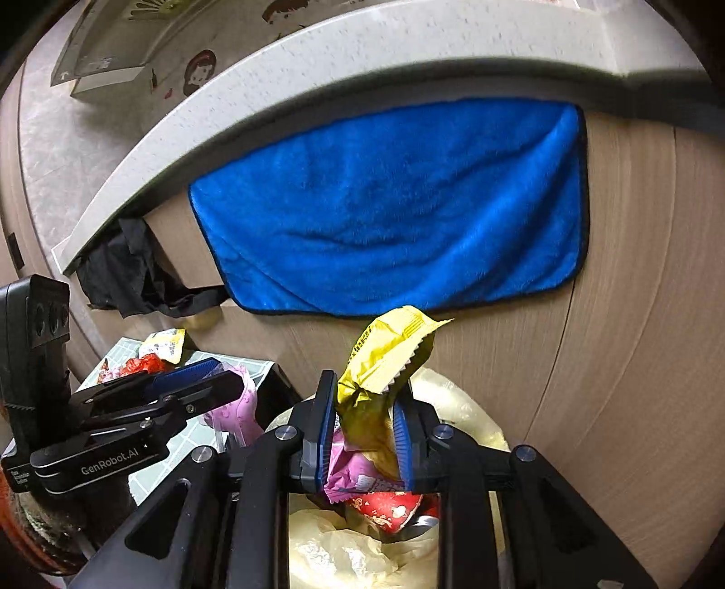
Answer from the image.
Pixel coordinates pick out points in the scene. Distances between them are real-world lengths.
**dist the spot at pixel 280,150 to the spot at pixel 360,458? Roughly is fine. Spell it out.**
twenty-two centimetres

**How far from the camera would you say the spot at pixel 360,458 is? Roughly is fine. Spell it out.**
twelve centimetres

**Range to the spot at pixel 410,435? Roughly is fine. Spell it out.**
eight centimetres

